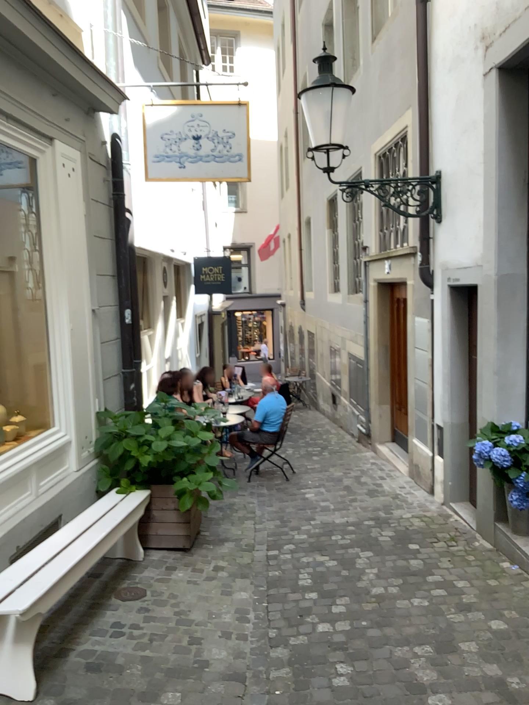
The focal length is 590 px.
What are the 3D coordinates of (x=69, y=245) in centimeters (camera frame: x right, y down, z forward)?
(-135, -73, 407)

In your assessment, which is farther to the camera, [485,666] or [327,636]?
[327,636]

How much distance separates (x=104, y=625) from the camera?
3.24m

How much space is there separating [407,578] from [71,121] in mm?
3835

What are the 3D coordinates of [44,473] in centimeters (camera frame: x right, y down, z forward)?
(-140, 78, 373)

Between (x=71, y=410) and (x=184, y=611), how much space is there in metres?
1.59

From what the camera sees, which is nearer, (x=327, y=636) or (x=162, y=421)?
(x=327, y=636)

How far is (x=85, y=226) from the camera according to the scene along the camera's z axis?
4.35 m

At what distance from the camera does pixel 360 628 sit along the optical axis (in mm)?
3182

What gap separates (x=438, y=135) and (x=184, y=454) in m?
3.37

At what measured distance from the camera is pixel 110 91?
4.24 meters

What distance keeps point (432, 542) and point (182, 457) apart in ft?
6.55

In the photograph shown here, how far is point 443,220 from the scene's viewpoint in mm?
4898

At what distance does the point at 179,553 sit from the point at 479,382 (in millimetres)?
2548

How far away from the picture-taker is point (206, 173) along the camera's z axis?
467cm

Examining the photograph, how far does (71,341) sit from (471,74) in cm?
345

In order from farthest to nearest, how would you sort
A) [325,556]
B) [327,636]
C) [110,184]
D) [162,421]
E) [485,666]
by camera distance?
[110,184]
[162,421]
[325,556]
[327,636]
[485,666]

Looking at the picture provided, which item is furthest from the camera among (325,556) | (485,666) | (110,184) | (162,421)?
(110,184)

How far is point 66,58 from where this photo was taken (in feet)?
11.8

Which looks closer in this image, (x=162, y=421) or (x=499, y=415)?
(x=499, y=415)

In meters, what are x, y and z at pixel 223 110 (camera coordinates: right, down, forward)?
(-0.33, -1.88, 4.62)

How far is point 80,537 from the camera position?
322 centimetres

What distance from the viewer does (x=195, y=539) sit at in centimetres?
457
